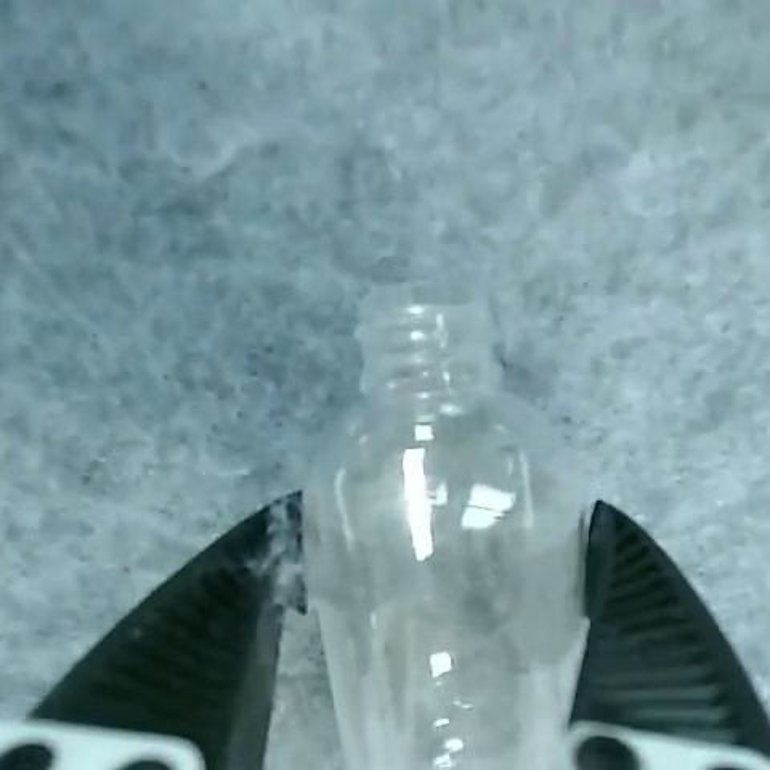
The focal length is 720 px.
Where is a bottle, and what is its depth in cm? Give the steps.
Location: (445, 538)
Endpoints: (303, 534), (579, 523)
Span in pixels = √((579 − 303)² + (534 − 523)²) = 276 px
Real span ≈ 4.6 cm
Distance = focal length × real span / span in pixels = 720 × 4.6 / 276 = 12.0 cm
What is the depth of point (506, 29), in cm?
10.4
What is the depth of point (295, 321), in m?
0.118
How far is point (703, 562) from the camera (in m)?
0.136
